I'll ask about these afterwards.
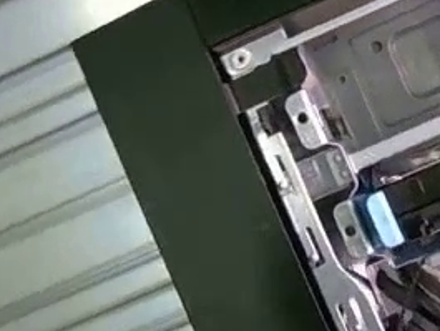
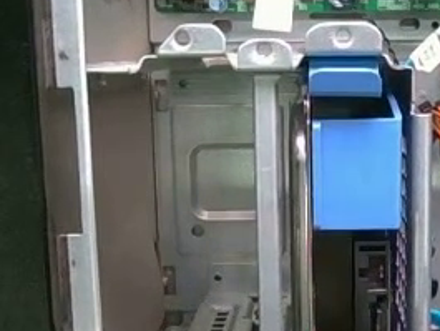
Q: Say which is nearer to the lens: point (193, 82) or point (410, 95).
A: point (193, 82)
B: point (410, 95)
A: B
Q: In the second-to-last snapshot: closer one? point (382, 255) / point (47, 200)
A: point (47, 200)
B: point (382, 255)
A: B
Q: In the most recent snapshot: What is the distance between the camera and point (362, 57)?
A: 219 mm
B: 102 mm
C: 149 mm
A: C
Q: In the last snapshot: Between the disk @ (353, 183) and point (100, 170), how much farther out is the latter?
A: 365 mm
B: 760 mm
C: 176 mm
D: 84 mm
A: D
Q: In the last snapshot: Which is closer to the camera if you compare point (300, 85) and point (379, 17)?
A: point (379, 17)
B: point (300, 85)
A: B
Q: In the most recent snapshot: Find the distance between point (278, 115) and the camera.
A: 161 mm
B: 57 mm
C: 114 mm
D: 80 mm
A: A
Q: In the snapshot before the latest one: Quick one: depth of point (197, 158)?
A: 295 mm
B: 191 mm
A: B
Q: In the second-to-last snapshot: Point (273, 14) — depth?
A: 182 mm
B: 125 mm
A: A
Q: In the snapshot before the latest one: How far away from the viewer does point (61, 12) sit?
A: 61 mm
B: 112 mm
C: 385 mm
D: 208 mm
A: C
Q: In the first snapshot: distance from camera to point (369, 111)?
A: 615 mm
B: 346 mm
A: B
